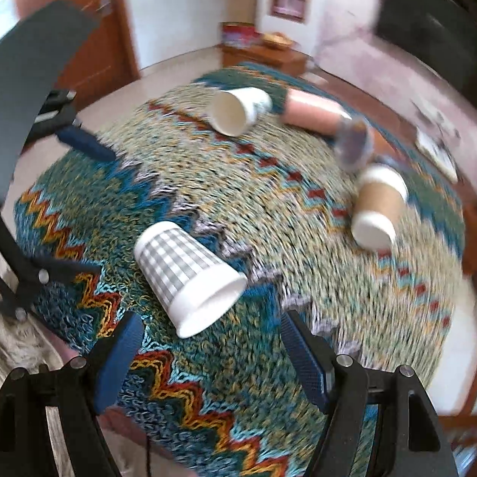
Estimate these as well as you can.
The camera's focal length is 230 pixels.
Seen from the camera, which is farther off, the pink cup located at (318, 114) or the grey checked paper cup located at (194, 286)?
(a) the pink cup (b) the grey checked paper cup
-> a
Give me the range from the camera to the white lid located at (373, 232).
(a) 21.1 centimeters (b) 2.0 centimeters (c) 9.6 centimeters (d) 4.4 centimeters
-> a
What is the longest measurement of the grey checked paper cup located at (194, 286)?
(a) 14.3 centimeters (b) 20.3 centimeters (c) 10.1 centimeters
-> c
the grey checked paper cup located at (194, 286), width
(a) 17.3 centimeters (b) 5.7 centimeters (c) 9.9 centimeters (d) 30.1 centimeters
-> b
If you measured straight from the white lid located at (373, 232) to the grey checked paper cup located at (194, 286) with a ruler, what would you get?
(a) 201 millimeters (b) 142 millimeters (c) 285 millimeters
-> a
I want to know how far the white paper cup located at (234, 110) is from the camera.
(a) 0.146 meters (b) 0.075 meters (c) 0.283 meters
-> c
